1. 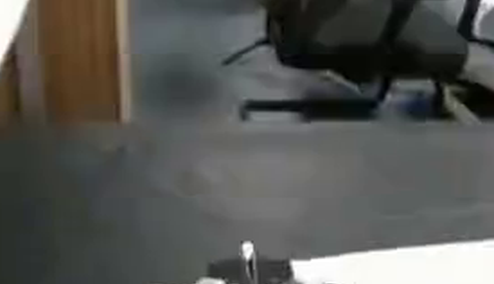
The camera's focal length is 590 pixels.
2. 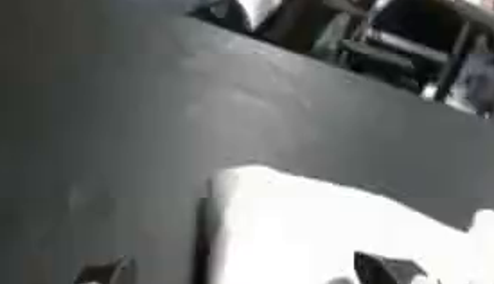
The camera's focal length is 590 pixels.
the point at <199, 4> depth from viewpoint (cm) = 409.8
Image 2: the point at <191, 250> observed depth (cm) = 26.3
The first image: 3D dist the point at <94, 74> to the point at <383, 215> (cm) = 71.7
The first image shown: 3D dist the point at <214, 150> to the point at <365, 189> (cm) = 12.5
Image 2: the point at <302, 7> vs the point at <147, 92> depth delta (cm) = 124.8
